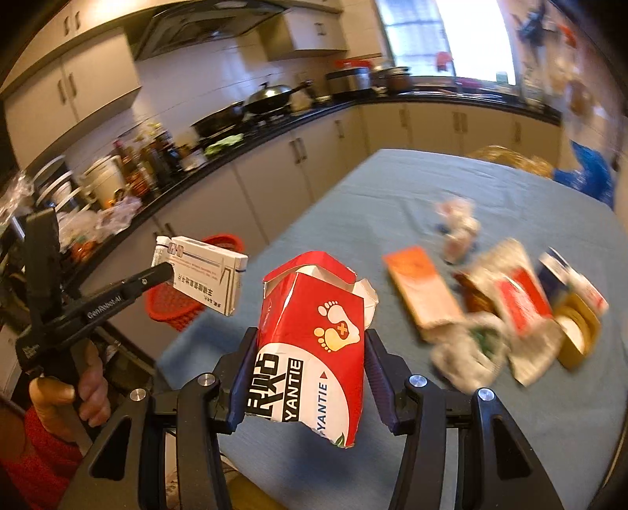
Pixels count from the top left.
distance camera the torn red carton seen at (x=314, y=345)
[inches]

3.8 in.

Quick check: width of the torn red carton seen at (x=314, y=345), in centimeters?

4.9 cm.

